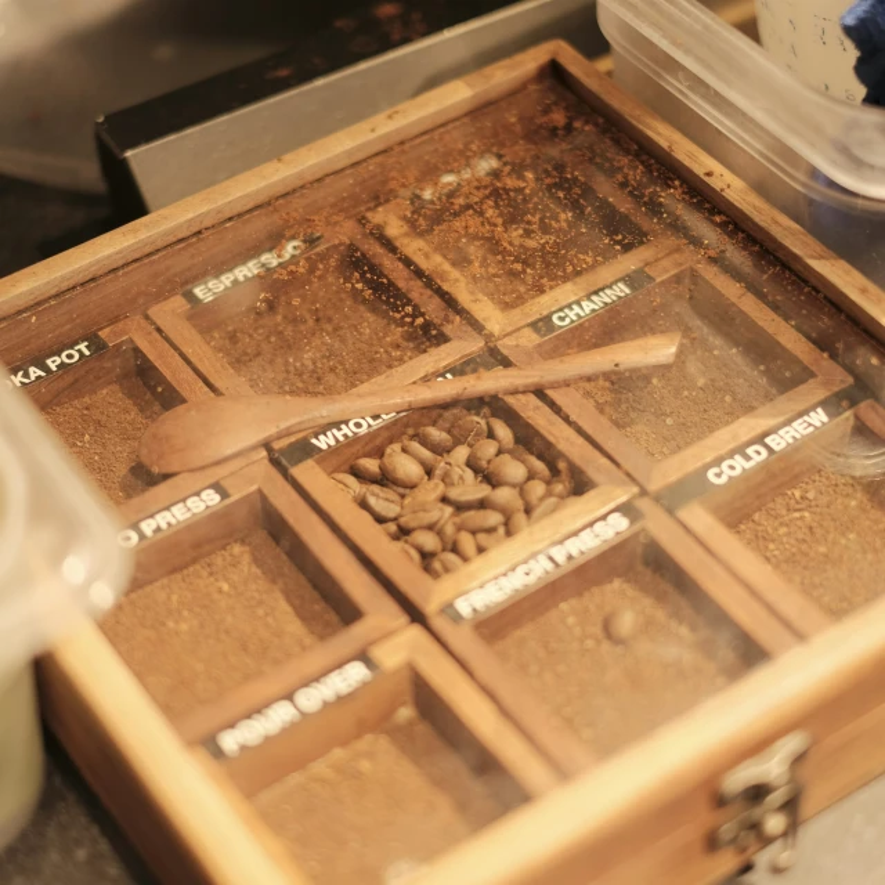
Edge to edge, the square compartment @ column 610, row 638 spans 72 mm.
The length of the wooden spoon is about 138 mm.
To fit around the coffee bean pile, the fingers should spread 54 mm.
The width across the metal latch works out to 19 mm.
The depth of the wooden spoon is 478 mm.
